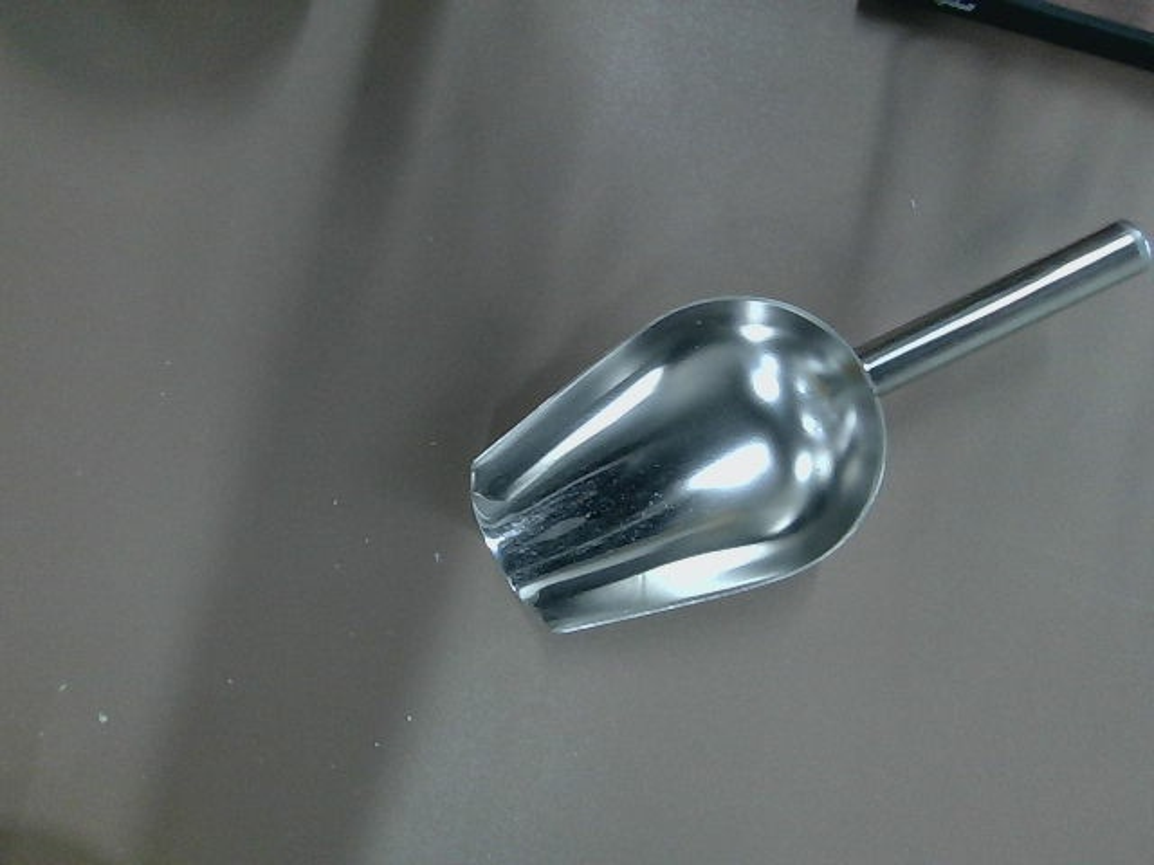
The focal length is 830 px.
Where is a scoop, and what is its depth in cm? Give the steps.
Location: (686, 469)
Endpoints: (793, 307), (852, 532)
Size in the image = sqrt((852 - 793)^2 + (532 - 307)^2) = 233 px
Actual size ≈ 7.7 cm
Depth = focal length * actual size / size in the image = 830 * 7.7 / 233 = 27.4 cm
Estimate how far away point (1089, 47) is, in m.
0.31
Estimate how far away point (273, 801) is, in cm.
32.1
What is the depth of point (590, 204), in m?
0.31
